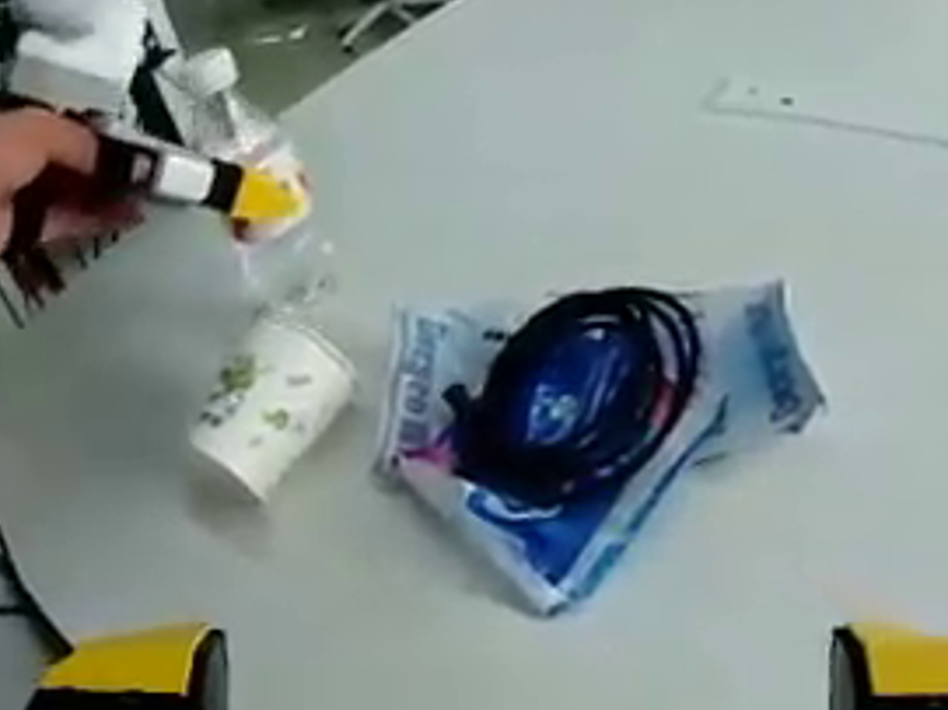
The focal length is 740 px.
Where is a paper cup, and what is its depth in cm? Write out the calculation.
Location: (281, 389)
Endpoints: (225, 367), (315, 439)
Span in the image = sqrt((315 - 225)^2 + (439 - 367)^2) = 115 px
Actual span: about 5.7 cm
Distance = focal length * actual span / span in the image = 740 * 5.7 / 115 = 36.7 cm
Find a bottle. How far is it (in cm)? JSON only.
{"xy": [281, 250], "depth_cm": 43.8}
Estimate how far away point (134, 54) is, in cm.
32.1
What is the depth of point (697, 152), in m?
0.521
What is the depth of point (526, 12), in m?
0.853
